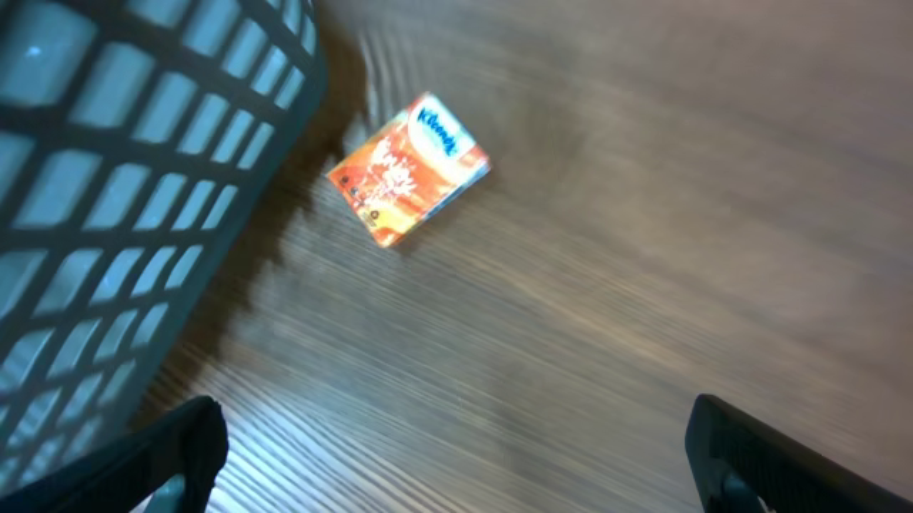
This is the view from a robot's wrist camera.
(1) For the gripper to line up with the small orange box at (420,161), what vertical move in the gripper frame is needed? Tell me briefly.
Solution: Roughly 1.0 centimetres up.
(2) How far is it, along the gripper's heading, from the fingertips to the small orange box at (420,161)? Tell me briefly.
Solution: That'd be 17.2 centimetres.
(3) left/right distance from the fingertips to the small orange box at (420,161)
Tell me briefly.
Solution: My estimate is 1.9 centimetres left.
